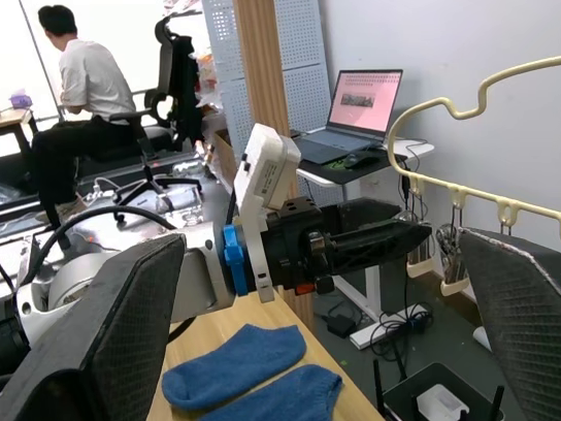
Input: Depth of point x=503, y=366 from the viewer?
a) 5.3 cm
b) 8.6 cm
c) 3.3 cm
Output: b
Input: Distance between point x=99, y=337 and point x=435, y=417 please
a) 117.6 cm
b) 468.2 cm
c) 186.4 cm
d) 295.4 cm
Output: a
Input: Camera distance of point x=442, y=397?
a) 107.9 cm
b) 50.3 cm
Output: a
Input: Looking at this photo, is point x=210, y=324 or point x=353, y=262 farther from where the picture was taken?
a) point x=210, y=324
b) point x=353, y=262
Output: a
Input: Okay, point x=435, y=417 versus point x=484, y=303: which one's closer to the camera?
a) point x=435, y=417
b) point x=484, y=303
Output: b
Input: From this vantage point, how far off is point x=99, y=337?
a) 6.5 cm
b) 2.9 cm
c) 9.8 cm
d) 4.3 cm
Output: a
